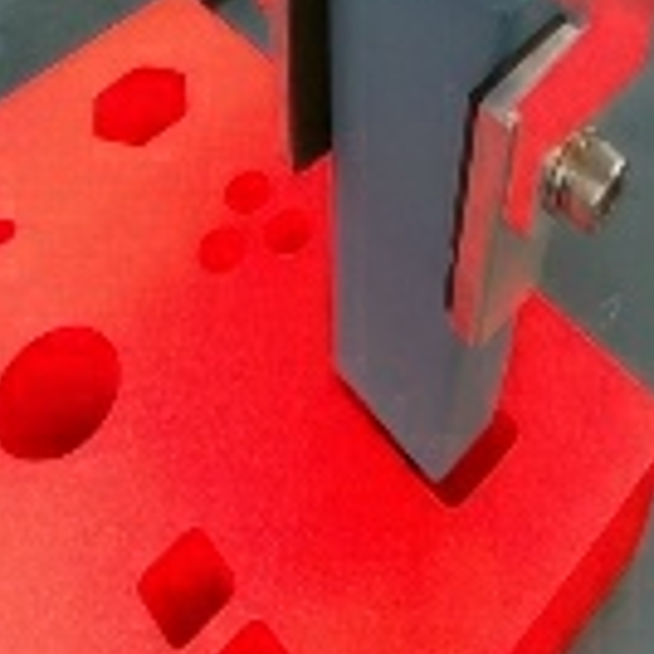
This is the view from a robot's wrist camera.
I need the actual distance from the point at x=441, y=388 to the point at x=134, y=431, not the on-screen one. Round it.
9 cm
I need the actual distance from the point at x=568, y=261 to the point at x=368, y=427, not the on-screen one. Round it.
13 cm
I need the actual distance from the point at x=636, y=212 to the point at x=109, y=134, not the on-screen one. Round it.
20 cm
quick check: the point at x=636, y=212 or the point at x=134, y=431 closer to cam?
The point at x=134, y=431
